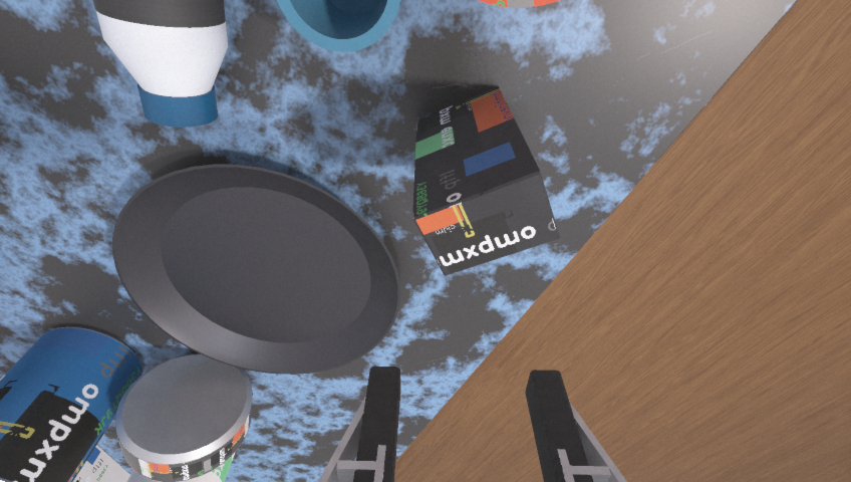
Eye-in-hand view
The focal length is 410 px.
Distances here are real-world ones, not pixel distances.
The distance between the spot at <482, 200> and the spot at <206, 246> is 201 millimetres.
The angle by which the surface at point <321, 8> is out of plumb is 7 degrees.
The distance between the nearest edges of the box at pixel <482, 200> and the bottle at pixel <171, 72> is 90 millimetres.
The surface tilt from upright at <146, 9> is 77 degrees.
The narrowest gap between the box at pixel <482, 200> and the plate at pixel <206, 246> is 48 millimetres.
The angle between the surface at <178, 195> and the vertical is 57 degrees.
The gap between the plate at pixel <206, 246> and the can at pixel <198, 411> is 10 millimetres.
